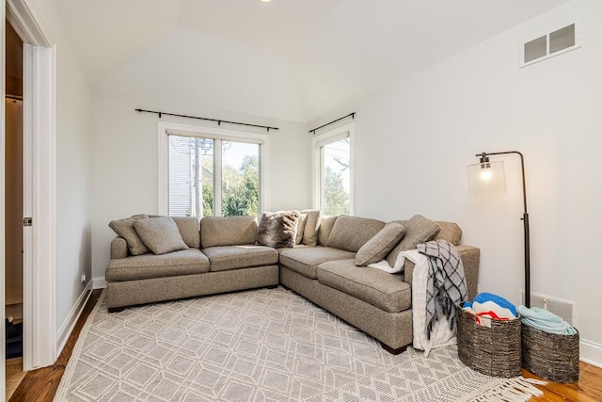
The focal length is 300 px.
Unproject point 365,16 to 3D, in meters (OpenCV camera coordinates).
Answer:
(0.63, -1.80, 2.93)

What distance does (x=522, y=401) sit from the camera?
1602mm

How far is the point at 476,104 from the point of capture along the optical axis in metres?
2.66

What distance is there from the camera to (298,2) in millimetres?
2979

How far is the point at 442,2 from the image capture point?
2.45m

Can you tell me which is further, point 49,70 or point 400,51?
point 400,51

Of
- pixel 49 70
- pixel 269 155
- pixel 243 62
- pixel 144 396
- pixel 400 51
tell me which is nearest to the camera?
pixel 144 396

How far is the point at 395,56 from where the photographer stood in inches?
124

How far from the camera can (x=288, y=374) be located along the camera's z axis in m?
1.85

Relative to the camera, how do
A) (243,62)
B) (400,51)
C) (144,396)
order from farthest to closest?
(243,62) → (400,51) → (144,396)

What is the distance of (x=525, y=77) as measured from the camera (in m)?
2.32

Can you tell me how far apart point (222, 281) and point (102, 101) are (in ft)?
8.88

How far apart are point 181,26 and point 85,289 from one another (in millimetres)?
3141

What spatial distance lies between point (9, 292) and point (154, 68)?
2866mm

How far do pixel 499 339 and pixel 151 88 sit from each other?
14.6ft

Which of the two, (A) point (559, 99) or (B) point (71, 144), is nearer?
(A) point (559, 99)

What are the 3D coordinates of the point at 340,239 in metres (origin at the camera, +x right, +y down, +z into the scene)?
(0.48, 0.46, 3.61)

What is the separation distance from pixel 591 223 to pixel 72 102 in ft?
13.6

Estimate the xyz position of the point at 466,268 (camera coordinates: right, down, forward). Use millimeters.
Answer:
(1387, 569, 2520)

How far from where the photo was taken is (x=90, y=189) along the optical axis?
356cm

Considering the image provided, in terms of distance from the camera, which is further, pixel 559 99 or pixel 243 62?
pixel 243 62

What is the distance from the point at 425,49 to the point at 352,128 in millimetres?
1407

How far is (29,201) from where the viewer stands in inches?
75.2
